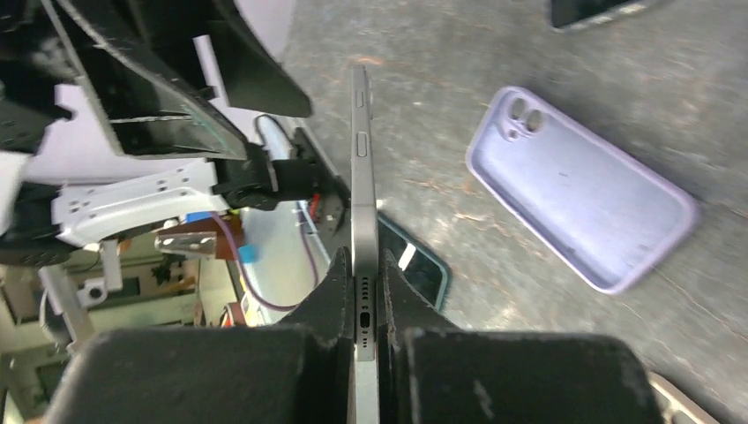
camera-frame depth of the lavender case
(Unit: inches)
9.4 inches
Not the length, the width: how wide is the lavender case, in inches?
3.0 inches
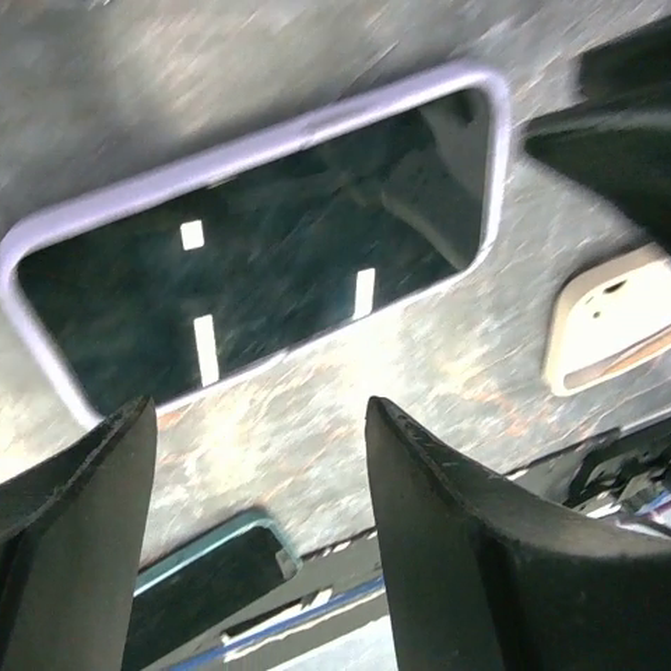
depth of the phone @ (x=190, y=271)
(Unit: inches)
6.6 inches
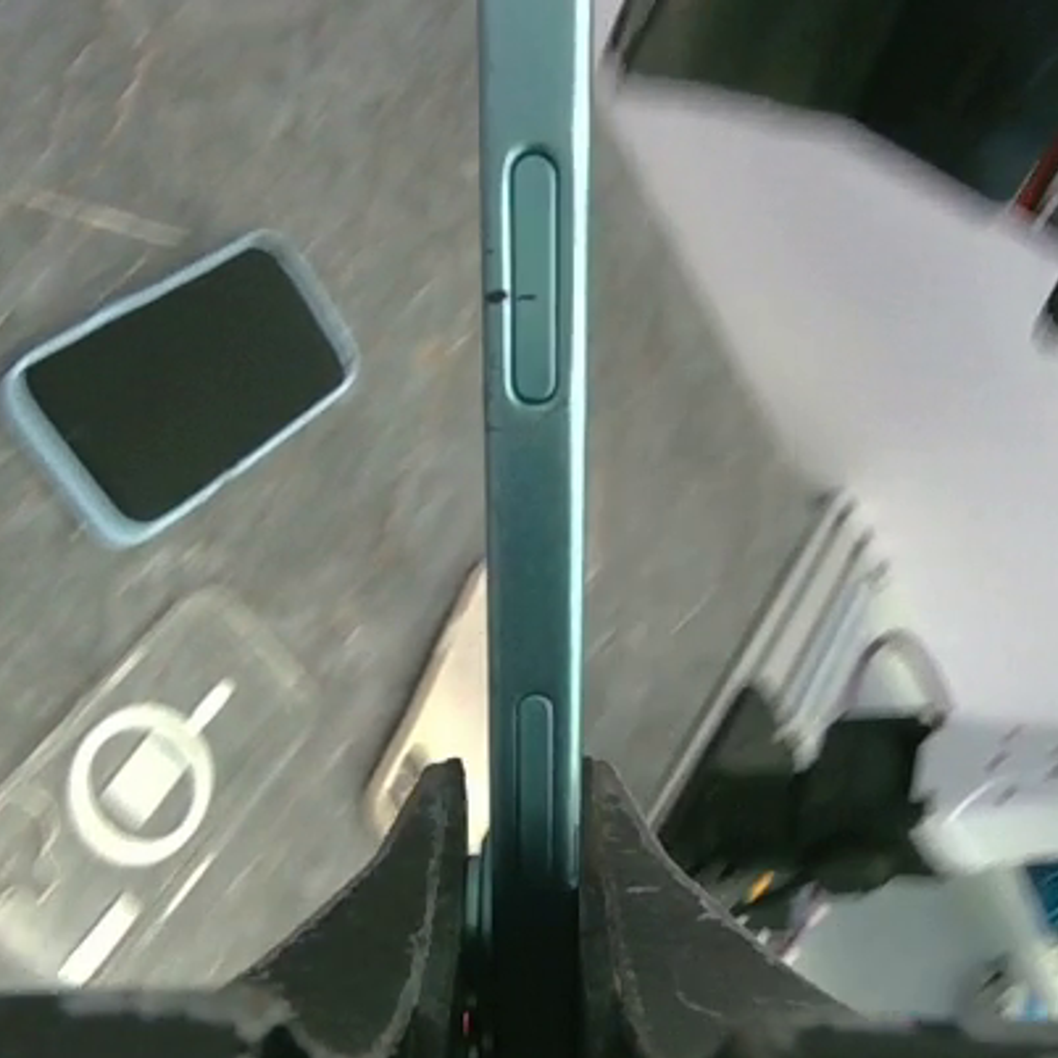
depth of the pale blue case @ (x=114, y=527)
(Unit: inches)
16.8 inches
